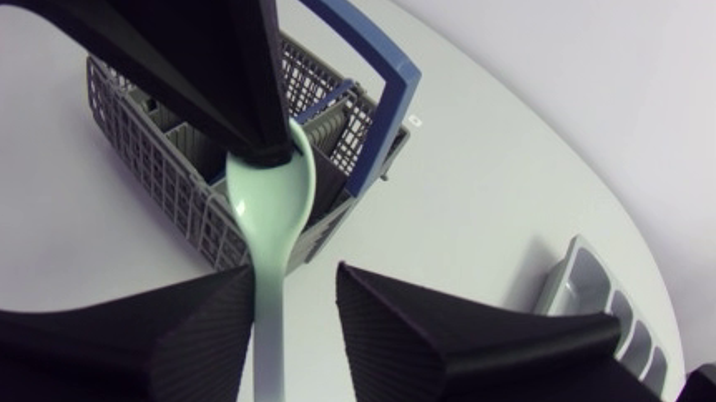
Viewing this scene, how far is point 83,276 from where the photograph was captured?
242mm

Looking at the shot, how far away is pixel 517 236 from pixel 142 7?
46.6 centimetres

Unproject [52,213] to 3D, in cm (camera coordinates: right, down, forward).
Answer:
(-26.5, 1.7, 25.2)

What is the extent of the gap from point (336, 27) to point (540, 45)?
0.559 meters

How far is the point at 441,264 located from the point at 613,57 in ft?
1.572

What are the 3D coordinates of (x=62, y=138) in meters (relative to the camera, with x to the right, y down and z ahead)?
(-0.291, -0.058, 0.287)

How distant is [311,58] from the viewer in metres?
0.291

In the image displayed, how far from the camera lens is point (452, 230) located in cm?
41.1

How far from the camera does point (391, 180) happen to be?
41.4cm

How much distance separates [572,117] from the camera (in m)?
0.611

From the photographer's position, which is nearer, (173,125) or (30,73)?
(173,125)

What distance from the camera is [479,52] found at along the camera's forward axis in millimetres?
646

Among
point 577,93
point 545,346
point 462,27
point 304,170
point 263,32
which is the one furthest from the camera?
point 462,27

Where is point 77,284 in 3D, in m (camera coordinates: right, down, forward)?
(-0.221, 0.073, 0.237)

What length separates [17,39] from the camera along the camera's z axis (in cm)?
31.3

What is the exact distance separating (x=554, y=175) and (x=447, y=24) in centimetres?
33.7

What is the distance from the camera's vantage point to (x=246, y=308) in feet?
0.297

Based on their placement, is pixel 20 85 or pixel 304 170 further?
pixel 20 85

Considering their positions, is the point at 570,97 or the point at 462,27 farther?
the point at 462,27

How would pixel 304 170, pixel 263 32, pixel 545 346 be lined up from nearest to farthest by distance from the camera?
pixel 545 346 < pixel 263 32 < pixel 304 170

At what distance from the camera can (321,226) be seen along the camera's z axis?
232 millimetres

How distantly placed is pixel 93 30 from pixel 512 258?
0.451 meters
